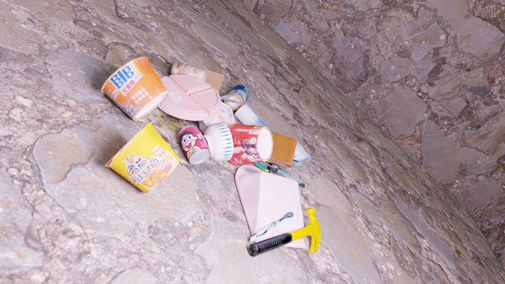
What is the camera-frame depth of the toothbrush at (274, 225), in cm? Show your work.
Edges: (249, 240), (293, 213)
Physical size across the view ≈ 14.3 cm
Apparent size = √((293 − 249)² + (240 − 213)²) = 52 px
Focal length ≈ 360 px
Distance = focal length × physical size ÷ apparent size = 360 × 14.3 ÷ 52 = 99.0 cm
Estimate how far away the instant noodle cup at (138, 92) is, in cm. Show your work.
Edges: (101, 92), (147, 58)
Physical size across the view ≈ 15.3 cm
Apparent size = √((147 − 101)² + (92 − 58)²) = 57 px
Distance = focal length × physical size ÷ apparent size = 360 × 15.3 ÷ 57 = 96.6 cm
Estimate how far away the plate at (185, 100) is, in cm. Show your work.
Edges: (158, 106), (220, 106)
Physical size across the view ≈ 19.9 cm
Apparent size = 220 − 158 = 62 px
Distance = focal length × physical size ÷ apparent size = 360 × 19.9 ÷ 62 = 115.5 cm
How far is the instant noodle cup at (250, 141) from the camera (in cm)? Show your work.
Edges: (232, 143), (272, 143)
Physical size across the view ≈ 12.5 cm
Apparent size = 272 − 232 = 40 px
Distance = focal length × physical size ÷ apparent size = 360 × 12.5 ÷ 40 = 112.5 cm
